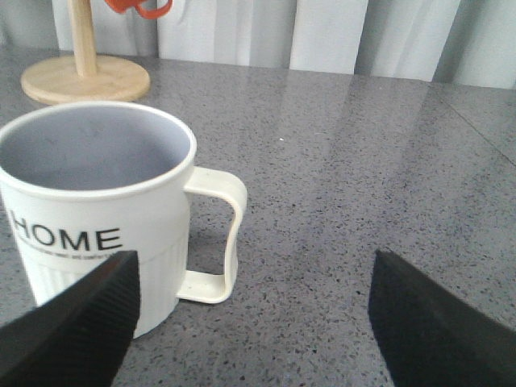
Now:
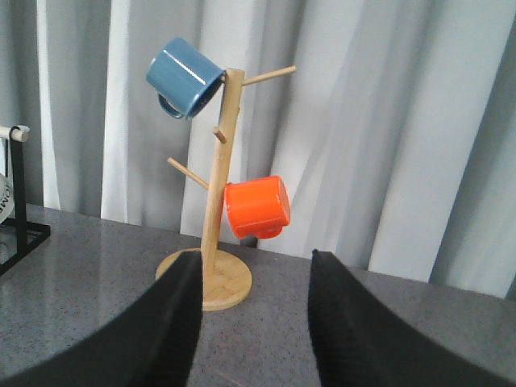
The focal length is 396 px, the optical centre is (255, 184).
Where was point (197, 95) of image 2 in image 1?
out of view
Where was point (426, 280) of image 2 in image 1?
[350, 72]
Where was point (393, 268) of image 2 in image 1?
[316, 62]
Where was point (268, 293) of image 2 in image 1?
[171, 91]
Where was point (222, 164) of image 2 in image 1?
out of view
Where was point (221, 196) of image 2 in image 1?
out of view
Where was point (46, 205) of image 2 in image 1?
out of view
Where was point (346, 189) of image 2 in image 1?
out of view
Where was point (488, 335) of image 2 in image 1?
[414, 107]
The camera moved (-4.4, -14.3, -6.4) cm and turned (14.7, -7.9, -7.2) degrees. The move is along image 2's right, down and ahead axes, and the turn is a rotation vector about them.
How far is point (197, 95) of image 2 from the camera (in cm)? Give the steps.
Same point in image 1: out of view, so can't triangulate
Depth by eye ~ 44.6 cm
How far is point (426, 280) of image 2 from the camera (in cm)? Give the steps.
Same point in image 1: (350, 72)
Lens distortion: small
With the camera's turn undone = (350, 72) rotated by (-14.7, 7.9, 7.2) degrees = (413, 190)
Parallax in y = 190 - 280 = -90 px
Pixels from centre = 190 - 184 = 6 px
Depth = (focal length * move down - pixels from centre * move ahead) / parallax = (396 * (-14.3) - 6 * (-6.4)) / (-90) = (-5662.8 - (-38.4)) / (-90) = -5624.4 / (-90) = 62.5 cm
